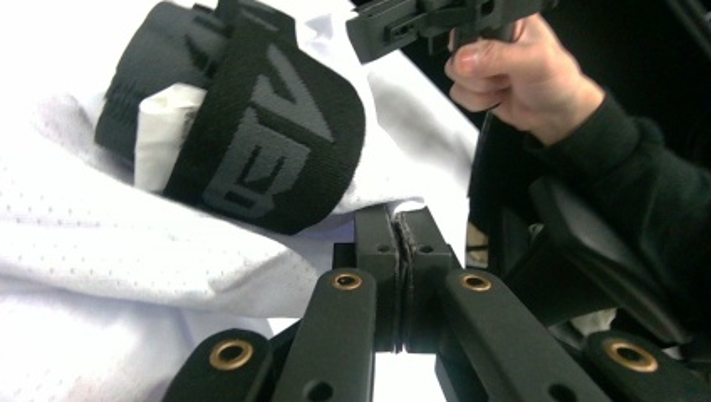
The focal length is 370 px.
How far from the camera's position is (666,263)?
0.284 metres

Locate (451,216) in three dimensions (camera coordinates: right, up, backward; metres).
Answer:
(0.069, -0.011, -0.262)

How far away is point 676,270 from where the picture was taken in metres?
0.282

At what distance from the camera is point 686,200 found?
0.272m

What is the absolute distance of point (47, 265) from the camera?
71 mm

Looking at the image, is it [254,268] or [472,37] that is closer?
[254,268]

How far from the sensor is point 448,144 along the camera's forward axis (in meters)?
0.335

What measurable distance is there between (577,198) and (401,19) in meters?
0.220

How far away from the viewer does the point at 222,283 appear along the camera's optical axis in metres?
0.087

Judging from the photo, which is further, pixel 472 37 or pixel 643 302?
pixel 643 302

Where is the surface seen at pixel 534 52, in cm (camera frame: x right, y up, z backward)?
(11.2, 9.3, -22.7)

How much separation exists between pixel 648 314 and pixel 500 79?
0.738 feet

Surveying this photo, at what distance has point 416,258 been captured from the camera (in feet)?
0.255

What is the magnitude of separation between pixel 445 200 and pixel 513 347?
0.735ft

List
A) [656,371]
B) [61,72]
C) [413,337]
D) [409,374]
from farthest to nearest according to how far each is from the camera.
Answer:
[409,374], [61,72], [413,337], [656,371]

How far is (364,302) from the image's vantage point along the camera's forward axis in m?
0.063

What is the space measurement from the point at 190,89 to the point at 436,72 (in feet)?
1.220

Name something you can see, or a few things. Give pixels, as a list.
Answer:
- folded waistband (252, 143)
